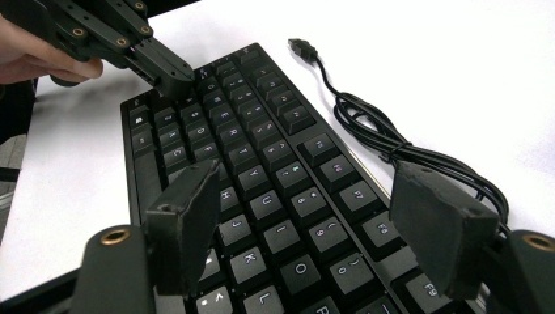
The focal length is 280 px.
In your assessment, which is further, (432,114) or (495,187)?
(432,114)

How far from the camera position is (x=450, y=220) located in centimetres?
6.7

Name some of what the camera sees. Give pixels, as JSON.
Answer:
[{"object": "coiled cable", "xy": [385, 139]}]

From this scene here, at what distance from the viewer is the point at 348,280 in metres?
0.113

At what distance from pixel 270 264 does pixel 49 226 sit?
158 mm

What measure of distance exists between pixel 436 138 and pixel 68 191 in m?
0.251

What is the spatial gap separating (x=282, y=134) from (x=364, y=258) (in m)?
0.085

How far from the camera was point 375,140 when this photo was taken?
0.167 meters

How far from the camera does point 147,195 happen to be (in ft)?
0.544

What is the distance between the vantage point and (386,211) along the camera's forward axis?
0.127 metres

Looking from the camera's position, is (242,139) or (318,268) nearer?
(318,268)

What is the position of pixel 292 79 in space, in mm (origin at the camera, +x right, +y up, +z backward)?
(13, 66, -236)

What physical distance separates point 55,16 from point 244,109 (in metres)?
0.125

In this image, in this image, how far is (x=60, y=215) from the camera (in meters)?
0.190

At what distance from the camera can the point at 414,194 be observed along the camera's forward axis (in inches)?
3.21

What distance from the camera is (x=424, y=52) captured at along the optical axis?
222 millimetres

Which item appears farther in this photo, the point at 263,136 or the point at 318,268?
the point at 263,136

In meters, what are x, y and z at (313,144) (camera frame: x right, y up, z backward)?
(0.021, 0.008, -0.159)
